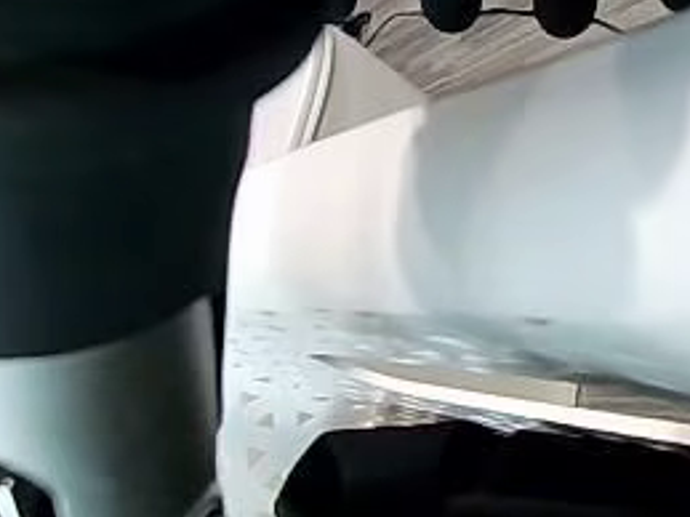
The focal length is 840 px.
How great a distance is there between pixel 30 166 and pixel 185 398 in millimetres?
32

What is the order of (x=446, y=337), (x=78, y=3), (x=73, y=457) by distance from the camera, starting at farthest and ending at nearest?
(x=446, y=337)
(x=73, y=457)
(x=78, y=3)

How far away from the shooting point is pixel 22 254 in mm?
67

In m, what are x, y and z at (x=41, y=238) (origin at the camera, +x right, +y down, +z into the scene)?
(-0.022, -0.002, 0.066)

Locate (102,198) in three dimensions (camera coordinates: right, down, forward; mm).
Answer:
(-17, -4, 65)

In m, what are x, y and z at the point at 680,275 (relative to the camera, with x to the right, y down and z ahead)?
(0.034, 0.002, 0.082)

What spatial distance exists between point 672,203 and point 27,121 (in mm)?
59

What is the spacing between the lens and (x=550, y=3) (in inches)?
6.79

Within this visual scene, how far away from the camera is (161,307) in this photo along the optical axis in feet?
0.25

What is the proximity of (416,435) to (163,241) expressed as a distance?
0.13 metres

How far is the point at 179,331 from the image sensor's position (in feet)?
0.26

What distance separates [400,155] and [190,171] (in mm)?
67

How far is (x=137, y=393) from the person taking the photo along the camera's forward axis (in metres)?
0.08

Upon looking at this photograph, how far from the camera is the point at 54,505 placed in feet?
0.28

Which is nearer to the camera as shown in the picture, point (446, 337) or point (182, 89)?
point (182, 89)

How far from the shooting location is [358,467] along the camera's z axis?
7.67 inches

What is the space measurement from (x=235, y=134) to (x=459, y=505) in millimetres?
106

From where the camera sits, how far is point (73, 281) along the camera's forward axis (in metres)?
0.07

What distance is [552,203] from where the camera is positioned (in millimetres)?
95

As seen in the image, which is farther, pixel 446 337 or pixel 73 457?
pixel 446 337

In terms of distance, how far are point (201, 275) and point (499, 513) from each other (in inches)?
3.47

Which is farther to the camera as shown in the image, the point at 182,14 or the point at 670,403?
the point at 670,403

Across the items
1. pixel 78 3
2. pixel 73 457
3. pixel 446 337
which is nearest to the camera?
pixel 78 3
